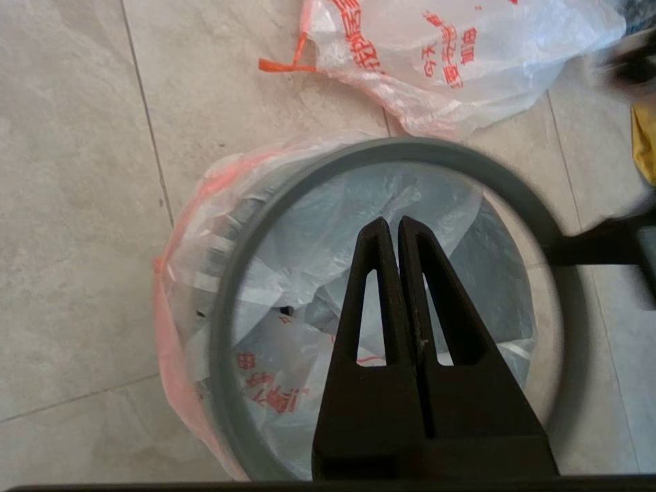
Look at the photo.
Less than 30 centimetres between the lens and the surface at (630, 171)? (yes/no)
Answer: no
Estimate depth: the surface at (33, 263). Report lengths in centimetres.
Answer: The camera is 49.4 centimetres from the surface at (33, 263).
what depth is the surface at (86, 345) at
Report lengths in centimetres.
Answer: That's 50.1 centimetres.
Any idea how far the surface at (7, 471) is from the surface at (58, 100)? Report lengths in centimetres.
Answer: Approximately 39.9 centimetres.
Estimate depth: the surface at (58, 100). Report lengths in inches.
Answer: Estimated at 20.3 inches.
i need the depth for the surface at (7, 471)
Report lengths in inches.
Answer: About 18.5 inches from the camera.
